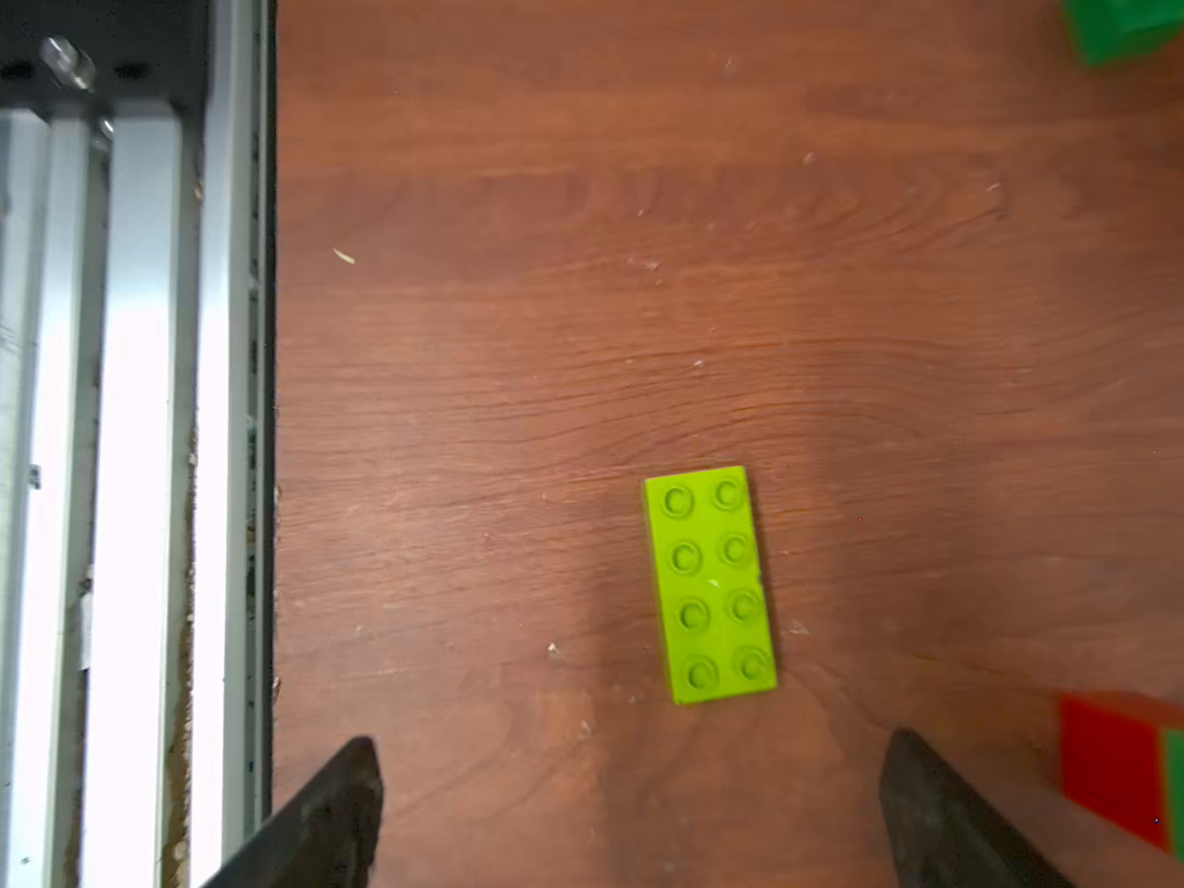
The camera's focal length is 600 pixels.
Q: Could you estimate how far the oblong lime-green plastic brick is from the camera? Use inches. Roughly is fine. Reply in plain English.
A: I'd estimate 8 inches.
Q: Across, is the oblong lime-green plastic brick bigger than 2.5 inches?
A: No.
